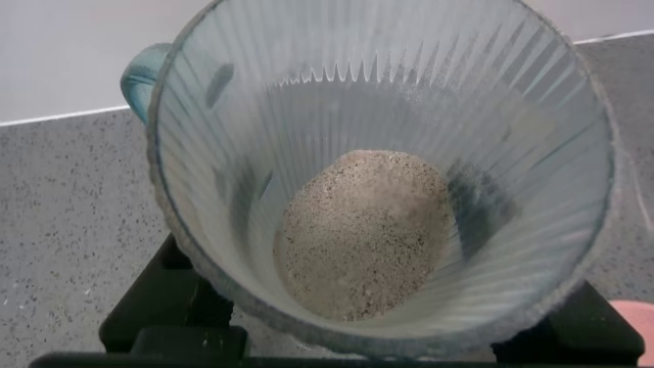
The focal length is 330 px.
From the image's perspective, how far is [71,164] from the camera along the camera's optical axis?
1.033 feet

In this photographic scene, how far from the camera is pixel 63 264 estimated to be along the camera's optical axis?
0.885 ft

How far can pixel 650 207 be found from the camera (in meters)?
0.279

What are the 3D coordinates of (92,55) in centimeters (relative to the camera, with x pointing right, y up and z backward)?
(-20.1, 11.2, -28.8)

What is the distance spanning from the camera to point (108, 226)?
285 millimetres

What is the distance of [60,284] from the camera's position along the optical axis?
0.262m

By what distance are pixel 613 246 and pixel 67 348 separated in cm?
43.1

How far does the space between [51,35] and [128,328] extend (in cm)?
30.9

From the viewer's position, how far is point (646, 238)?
0.876 ft

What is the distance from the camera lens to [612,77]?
0.346 m

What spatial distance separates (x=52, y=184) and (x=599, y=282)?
0.476 meters

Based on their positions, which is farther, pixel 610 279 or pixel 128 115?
pixel 128 115

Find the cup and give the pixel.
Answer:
[204,194]

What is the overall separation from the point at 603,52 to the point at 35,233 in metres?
0.593

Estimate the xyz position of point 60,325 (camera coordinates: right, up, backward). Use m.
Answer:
(-0.197, -0.108, -0.248)

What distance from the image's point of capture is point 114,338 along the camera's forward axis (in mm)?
64

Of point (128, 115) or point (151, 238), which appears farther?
point (128, 115)
